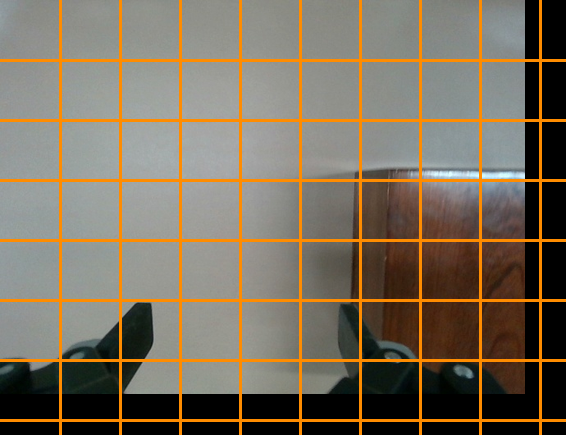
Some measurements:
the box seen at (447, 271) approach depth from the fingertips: 23 centimetres
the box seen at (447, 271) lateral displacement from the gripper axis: 24 centimetres to the right
